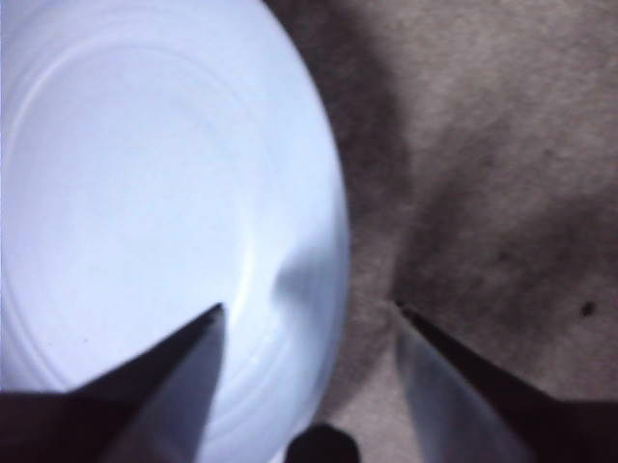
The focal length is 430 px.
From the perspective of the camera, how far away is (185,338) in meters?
0.103

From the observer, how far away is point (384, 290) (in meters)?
0.135

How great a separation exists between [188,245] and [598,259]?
129 mm

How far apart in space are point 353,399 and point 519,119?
99mm

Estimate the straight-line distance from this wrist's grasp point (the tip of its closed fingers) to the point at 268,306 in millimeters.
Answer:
19

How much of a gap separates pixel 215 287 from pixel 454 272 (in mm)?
82

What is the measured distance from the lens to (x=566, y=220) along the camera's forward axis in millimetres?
114

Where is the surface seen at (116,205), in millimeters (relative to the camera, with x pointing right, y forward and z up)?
(-78, 169, 9)

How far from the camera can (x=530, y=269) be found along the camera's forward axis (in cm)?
11.9

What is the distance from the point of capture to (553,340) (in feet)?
0.389

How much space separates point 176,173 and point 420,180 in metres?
0.088

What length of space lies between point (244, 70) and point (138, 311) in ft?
0.331

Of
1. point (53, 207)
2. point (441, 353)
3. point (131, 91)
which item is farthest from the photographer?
point (53, 207)

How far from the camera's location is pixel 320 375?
0.131 meters

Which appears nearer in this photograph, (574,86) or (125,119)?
(574,86)

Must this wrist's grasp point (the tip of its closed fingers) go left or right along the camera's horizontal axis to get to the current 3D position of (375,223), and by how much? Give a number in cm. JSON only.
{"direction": "right", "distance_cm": 1.8}

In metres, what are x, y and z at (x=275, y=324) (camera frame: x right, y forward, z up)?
(-0.014, 0.143, -0.031)

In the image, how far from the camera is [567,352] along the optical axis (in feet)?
0.385

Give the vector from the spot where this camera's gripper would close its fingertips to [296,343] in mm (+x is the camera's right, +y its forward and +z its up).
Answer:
(-6, 4, -10)

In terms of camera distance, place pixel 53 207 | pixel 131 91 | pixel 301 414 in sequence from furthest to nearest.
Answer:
1. pixel 53 207
2. pixel 131 91
3. pixel 301 414

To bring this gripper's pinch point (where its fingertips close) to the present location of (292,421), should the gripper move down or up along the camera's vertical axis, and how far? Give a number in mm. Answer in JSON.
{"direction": "down", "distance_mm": 33}

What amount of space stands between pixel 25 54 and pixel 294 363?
0.495 ft

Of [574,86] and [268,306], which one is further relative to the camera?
[268,306]

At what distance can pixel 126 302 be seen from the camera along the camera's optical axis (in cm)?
17.2

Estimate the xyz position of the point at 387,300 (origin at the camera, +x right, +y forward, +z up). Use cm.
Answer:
(2.2, 13.5, -2.2)

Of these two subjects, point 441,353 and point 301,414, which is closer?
point 441,353

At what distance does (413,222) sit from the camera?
0.425 ft
